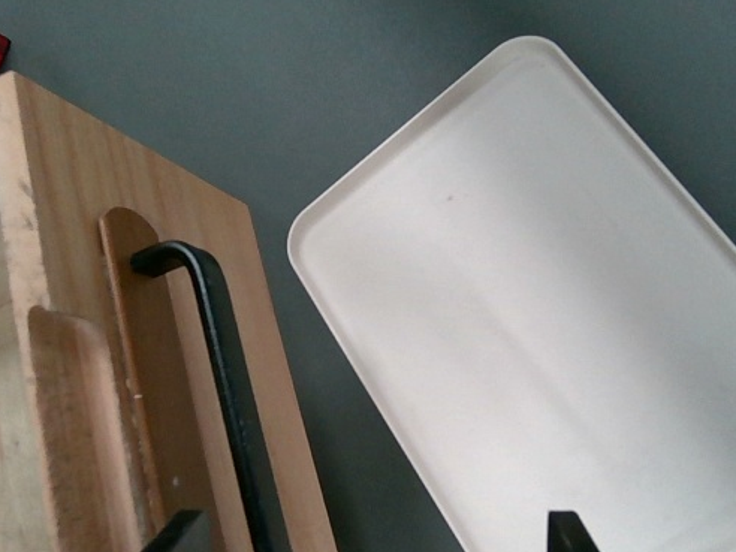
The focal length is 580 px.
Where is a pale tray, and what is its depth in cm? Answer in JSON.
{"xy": [566, 344], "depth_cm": 40.8}
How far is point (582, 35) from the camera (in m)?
0.42
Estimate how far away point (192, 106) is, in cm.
53.7
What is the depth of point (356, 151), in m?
0.48
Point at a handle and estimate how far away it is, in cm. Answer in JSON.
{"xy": [166, 256], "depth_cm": 19.1}
